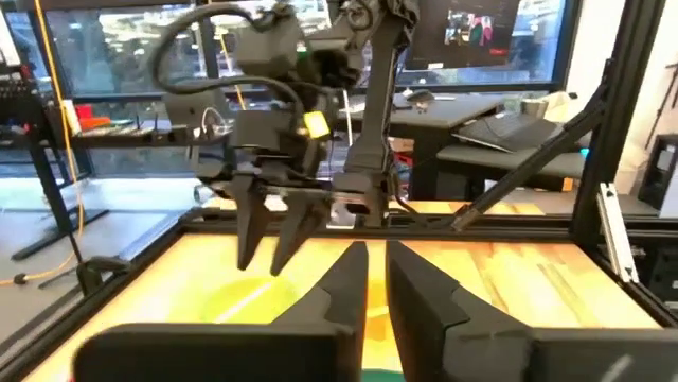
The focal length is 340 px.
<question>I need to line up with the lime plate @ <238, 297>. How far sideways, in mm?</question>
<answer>Around 157 millimeters left.</answer>
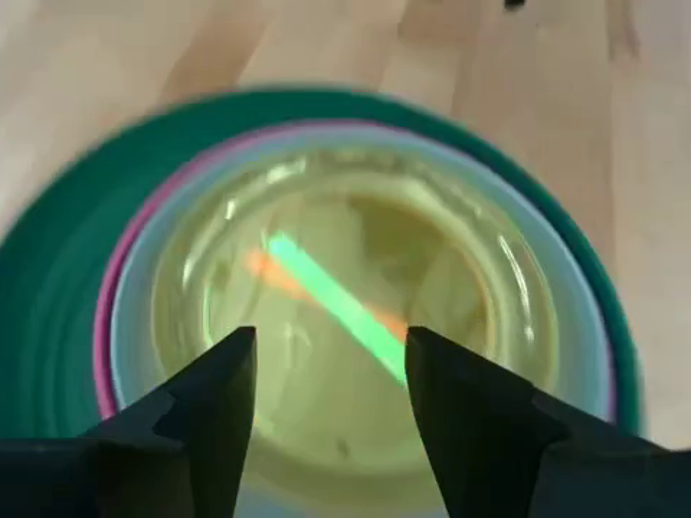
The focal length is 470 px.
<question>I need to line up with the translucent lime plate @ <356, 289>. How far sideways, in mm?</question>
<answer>Around 22 millimeters right.</answer>
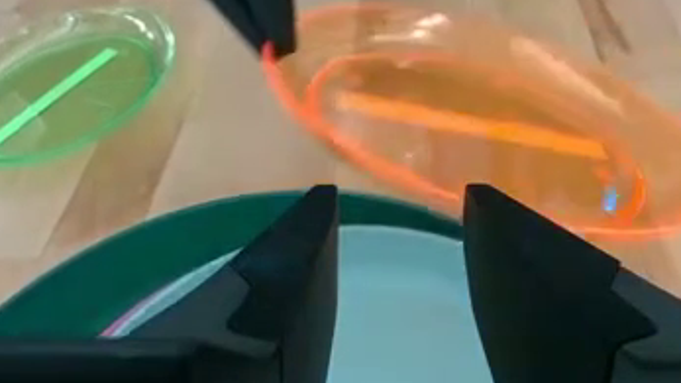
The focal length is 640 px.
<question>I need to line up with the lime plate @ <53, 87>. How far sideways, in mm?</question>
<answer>Around 199 millimeters left.</answer>
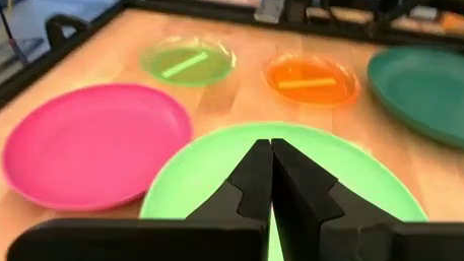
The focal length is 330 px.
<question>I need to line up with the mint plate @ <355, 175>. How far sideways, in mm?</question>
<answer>Around 118 millimeters right.</answer>
